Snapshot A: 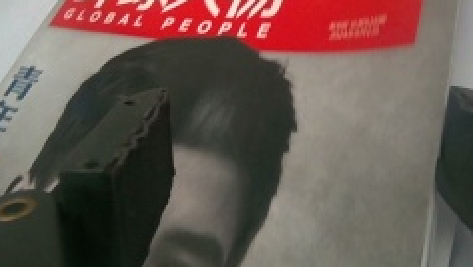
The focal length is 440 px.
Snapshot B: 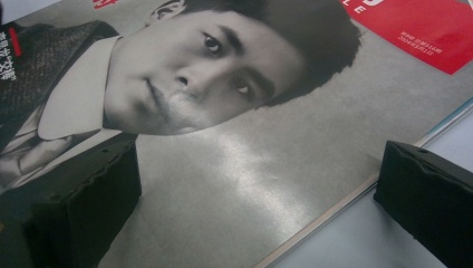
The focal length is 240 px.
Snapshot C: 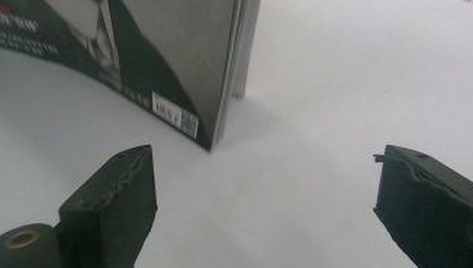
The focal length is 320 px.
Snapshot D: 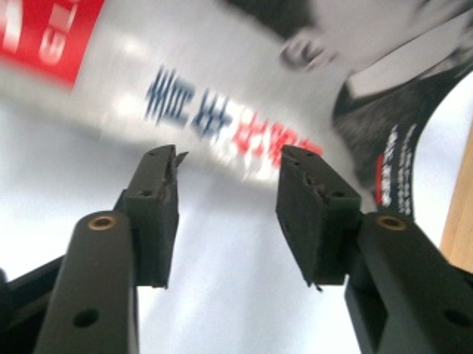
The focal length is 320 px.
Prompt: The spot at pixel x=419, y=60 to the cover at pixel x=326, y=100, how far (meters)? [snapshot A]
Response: 0.027

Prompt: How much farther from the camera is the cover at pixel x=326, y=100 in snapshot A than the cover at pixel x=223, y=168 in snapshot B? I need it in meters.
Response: 0.024

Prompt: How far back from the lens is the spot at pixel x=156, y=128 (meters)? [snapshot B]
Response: 0.105

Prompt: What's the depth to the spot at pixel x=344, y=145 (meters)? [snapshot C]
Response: 0.212

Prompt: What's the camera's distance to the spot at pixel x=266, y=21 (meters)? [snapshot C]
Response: 0.298

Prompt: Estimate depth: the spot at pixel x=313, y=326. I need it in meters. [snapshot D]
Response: 0.176

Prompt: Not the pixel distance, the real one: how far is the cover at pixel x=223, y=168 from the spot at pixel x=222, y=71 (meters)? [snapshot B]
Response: 0.055

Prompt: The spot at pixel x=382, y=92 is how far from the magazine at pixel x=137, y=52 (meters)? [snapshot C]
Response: 0.183

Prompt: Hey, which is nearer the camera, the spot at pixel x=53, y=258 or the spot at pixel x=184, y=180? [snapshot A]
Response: spot at pixel x=53, y=258

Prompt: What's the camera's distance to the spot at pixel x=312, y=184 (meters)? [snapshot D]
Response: 0.087

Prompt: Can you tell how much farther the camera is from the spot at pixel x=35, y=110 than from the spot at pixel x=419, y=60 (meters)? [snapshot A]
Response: 0.090

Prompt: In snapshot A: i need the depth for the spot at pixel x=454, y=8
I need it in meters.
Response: 0.114

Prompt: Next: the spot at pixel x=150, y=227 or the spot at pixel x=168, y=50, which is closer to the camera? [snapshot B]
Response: spot at pixel x=150, y=227

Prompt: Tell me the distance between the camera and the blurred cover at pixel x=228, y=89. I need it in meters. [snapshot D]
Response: 0.124

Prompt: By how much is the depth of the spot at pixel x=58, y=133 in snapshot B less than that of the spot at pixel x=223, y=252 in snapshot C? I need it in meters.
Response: 0.059

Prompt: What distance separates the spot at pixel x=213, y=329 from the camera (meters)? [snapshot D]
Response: 0.159

